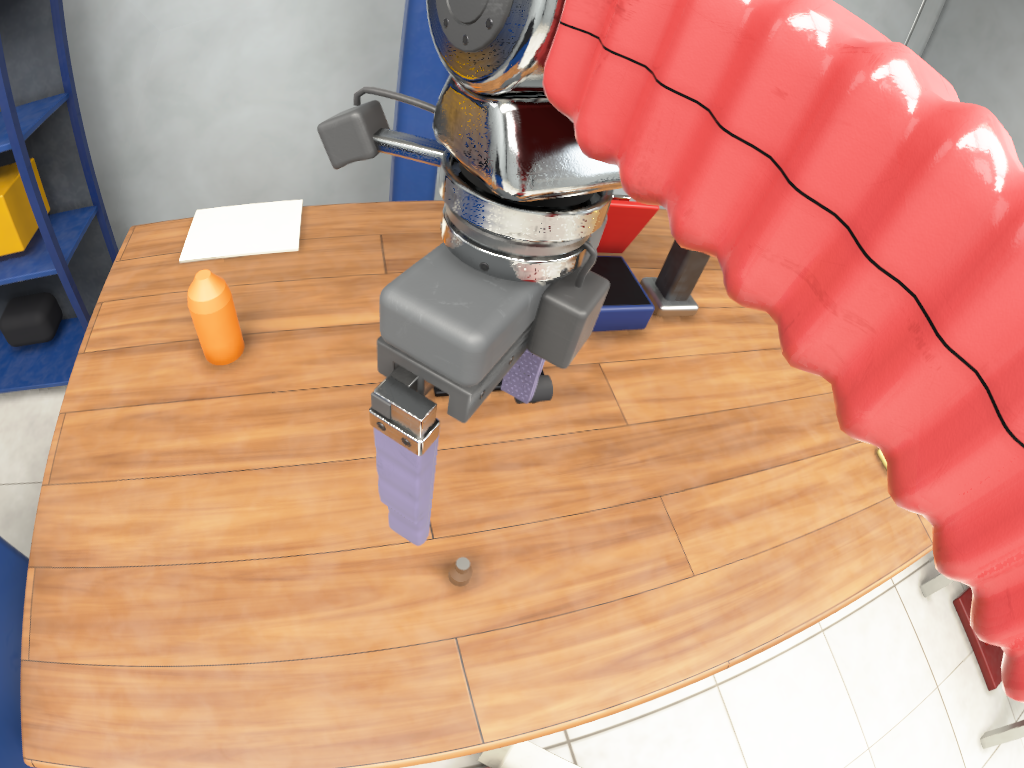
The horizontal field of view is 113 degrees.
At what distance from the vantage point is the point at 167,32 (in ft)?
4.11

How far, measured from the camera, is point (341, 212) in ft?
3.41

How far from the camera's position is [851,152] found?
68 mm

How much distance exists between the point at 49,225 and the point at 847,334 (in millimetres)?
1766

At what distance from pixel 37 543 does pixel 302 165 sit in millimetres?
1797

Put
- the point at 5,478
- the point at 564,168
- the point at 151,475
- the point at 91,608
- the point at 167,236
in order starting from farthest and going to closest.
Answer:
the point at 5,478, the point at 167,236, the point at 151,475, the point at 91,608, the point at 564,168

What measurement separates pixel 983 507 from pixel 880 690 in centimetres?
209.1

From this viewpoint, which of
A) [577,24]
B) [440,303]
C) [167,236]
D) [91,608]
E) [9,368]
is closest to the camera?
[577,24]

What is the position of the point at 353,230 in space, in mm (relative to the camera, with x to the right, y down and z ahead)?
(-326, -316, 1004)

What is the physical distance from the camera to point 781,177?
0.08 metres

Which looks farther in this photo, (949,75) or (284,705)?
(949,75)

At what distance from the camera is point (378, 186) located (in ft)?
6.77

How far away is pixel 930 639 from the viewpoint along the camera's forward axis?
4.822 feet

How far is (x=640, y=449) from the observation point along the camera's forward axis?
30.63 inches

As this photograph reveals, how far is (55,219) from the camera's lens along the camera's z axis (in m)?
1.29

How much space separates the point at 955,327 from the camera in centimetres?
6.1

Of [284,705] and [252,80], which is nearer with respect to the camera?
[284,705]

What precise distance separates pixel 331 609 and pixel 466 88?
56.5 cm

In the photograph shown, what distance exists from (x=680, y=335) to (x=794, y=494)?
1.230 feet

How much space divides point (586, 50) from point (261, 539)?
636mm

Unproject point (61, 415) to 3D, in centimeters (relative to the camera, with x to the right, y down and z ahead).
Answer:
(-71.1, 5.0, 60.3)

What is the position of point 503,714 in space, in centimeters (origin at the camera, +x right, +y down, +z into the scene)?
(-1.0, 37.0, 50.1)

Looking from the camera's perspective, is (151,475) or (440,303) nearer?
(440,303)
